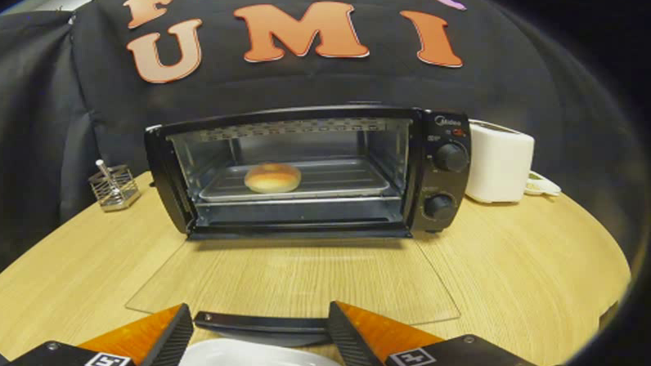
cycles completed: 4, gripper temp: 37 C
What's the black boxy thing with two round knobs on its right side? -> It's a toaster oven.
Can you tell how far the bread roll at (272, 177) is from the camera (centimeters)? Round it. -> 33
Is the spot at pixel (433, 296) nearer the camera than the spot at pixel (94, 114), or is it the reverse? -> spot at pixel (433, 296)
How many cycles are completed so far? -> 4 cycles are completed so far.
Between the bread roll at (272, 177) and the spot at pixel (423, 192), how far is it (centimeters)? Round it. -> 18
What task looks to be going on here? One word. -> Cooking
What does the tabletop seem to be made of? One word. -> Wood
